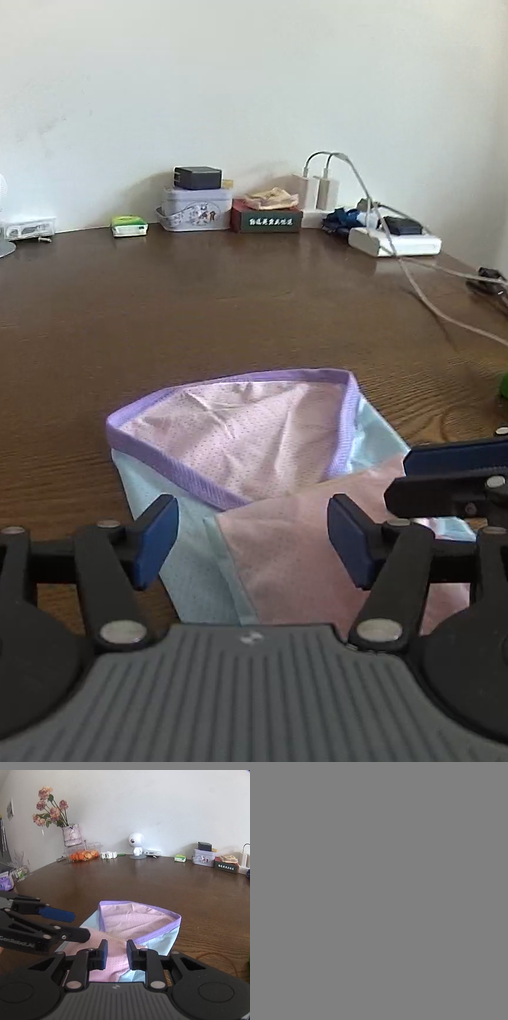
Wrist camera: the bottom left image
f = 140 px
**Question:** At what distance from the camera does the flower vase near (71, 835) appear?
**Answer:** 88.5 cm

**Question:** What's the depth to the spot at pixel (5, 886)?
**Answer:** 54.8 cm

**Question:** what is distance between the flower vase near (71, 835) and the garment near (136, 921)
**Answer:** 86.7 cm

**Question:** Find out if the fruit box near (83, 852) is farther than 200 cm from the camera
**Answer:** no

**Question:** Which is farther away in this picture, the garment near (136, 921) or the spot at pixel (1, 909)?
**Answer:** the garment near (136, 921)

